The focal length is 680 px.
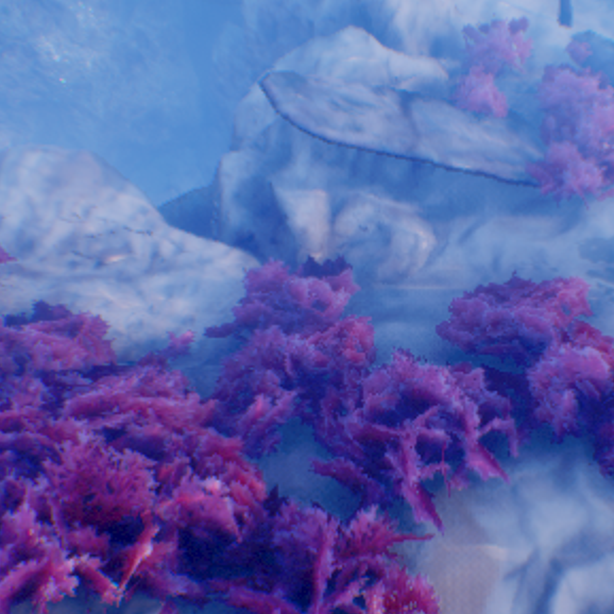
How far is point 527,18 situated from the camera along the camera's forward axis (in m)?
12.6

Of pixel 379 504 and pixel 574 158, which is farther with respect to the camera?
pixel 574 158

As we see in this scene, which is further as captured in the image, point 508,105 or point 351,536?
point 508,105

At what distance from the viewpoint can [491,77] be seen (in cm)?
1046

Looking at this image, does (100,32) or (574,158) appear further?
(100,32)

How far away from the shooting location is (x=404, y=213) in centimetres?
946

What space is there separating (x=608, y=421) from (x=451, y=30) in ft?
29.0

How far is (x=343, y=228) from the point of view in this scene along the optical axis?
365 inches

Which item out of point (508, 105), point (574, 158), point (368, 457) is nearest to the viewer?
point (368, 457)

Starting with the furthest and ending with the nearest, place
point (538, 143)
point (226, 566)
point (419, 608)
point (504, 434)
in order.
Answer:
point (538, 143), point (504, 434), point (226, 566), point (419, 608)

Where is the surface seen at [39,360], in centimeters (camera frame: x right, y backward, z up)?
(-234, -660, -50)

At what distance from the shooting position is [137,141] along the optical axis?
56.8 feet

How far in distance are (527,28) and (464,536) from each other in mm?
10542

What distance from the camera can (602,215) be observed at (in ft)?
28.1

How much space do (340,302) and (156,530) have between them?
13.5ft

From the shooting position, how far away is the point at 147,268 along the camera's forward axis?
8984 millimetres

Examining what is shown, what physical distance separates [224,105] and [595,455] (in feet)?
42.4

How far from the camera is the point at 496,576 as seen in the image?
4.49 meters

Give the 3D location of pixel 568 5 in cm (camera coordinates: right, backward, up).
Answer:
(488, -1229, 556)

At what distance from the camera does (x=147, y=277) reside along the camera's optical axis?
8763 mm

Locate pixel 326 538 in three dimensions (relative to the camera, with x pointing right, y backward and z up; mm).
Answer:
(148, -4388, -1517)

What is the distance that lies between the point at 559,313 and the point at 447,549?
3.05 m

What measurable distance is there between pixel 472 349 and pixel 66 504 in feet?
13.1
